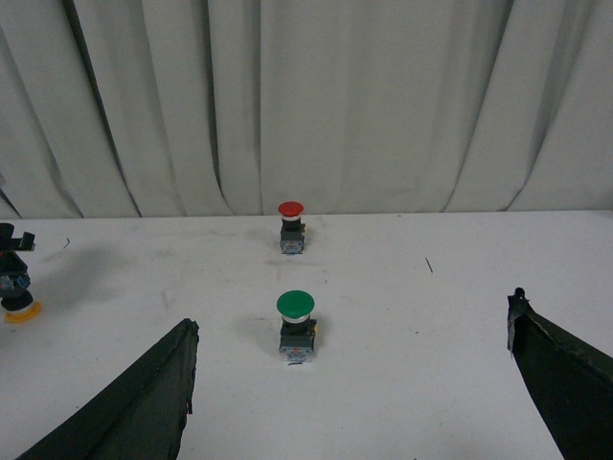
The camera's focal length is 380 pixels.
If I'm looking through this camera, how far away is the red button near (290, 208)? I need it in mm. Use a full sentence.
Looking through the camera, the red button near (290, 208) is about 565 millimeters away.

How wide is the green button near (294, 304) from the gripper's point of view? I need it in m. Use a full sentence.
To grasp the green button near (294, 304), the gripper must open about 0.036 meters.

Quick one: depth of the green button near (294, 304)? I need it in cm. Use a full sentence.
Along the camera's viewing axis, the green button near (294, 304) is 38.3 centimeters out.

